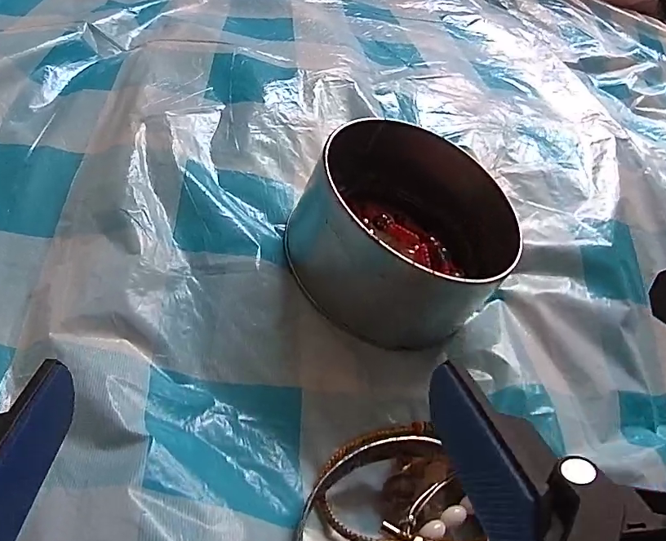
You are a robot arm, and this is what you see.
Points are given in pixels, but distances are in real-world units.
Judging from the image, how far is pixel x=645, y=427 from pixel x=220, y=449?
about 0.217 m
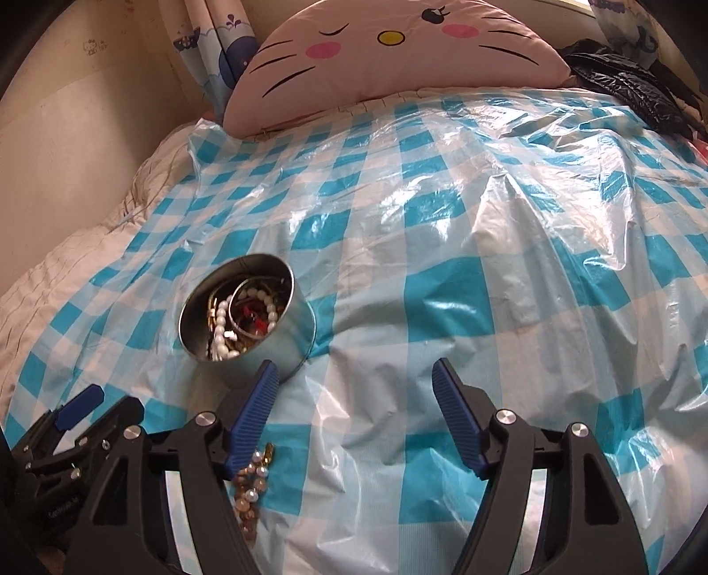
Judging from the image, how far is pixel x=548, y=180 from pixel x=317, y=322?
about 0.282 m
